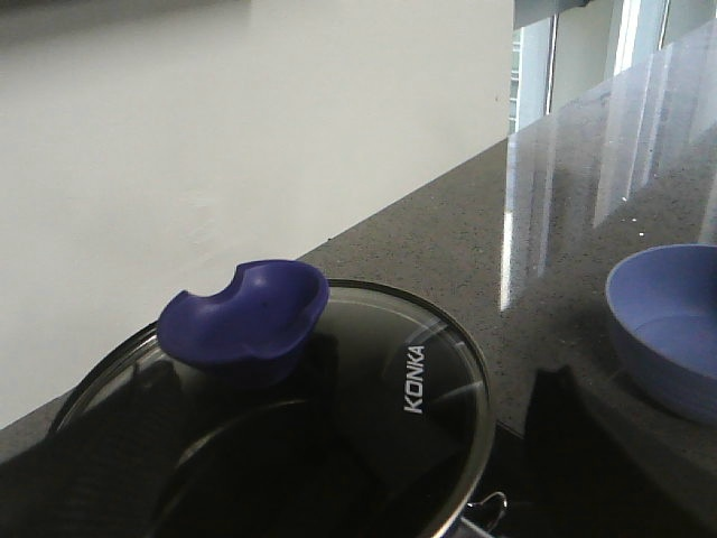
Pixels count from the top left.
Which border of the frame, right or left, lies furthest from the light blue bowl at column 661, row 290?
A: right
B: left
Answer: B
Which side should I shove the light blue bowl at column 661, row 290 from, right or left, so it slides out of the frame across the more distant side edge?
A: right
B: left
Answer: A
